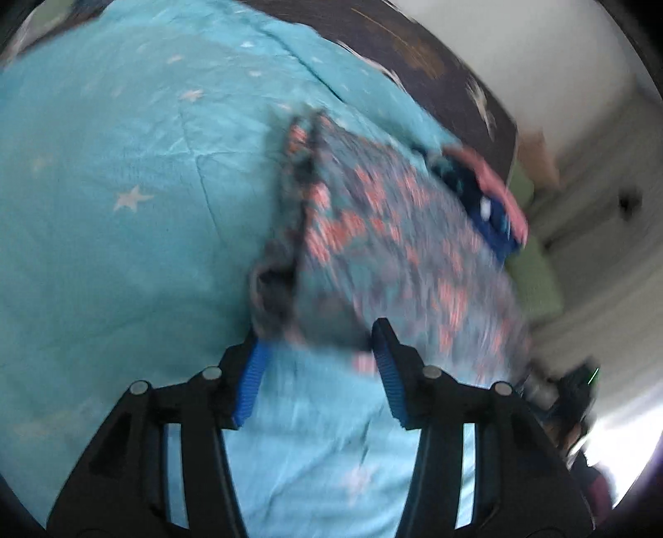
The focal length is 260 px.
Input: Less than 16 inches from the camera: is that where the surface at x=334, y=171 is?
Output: yes
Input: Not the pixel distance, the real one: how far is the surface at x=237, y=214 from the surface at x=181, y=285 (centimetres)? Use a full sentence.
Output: Taking depth into account, the surface at x=237, y=214 and the surface at x=181, y=285 are 5.2 centimetres apart.
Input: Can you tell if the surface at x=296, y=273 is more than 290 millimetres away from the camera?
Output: no
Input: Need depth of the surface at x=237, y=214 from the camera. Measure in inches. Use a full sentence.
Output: In camera coordinates, the surface at x=237, y=214 has a depth of 5.2 inches.
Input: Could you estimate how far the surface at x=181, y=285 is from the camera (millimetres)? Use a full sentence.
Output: The estimated depth of the surface at x=181, y=285 from the camera is 97 millimetres.
